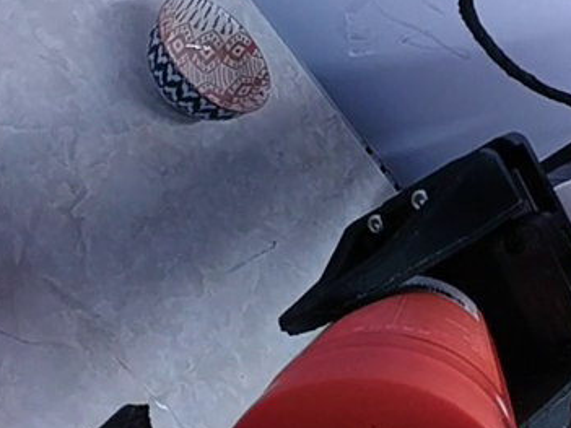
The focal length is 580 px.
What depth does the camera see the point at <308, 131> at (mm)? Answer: 606 millimeters
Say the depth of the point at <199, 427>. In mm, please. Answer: 347 millimeters
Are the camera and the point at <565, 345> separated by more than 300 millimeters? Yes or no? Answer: no
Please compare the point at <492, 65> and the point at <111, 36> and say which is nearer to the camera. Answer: the point at <111, 36>
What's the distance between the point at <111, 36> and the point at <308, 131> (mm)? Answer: 239 millimeters
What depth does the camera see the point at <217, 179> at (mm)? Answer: 467 millimeters
